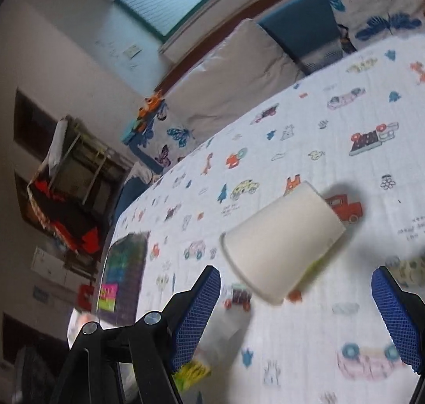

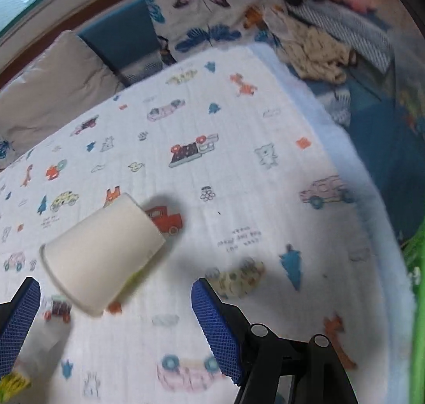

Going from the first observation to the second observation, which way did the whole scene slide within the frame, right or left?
Left

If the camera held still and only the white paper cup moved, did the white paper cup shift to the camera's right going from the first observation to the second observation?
No

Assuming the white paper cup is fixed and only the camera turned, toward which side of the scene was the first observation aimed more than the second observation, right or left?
Left

